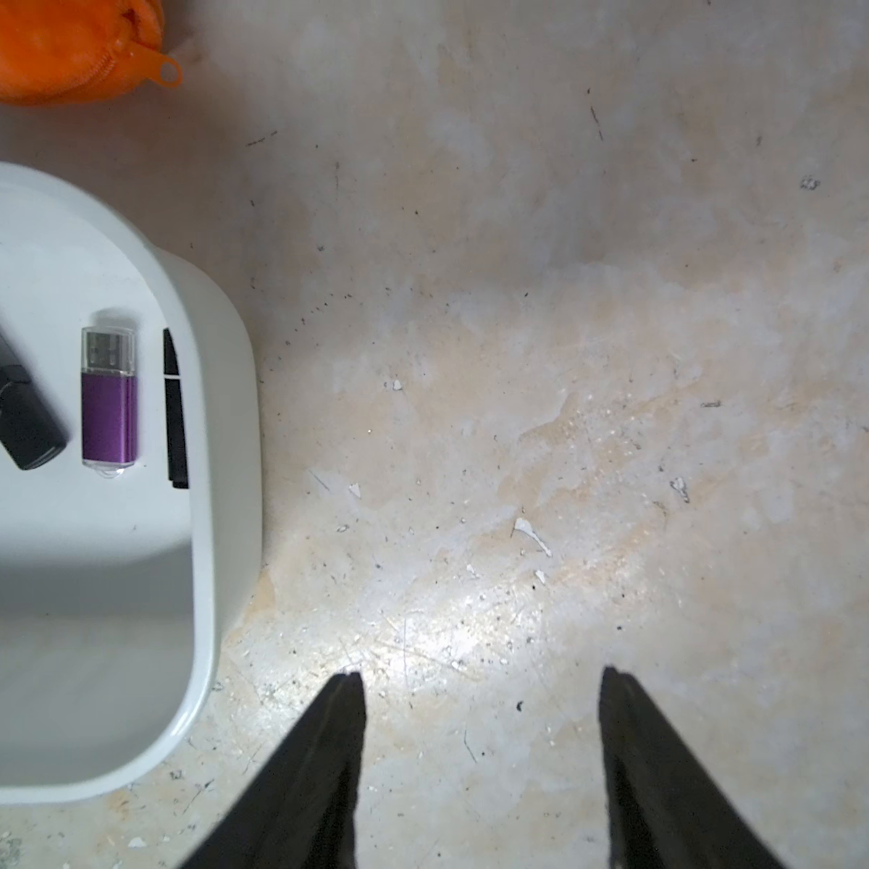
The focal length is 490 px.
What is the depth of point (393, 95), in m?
0.178
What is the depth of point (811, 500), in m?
0.204
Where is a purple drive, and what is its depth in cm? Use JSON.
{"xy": [109, 345], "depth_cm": 18.1}
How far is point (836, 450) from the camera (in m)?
0.202
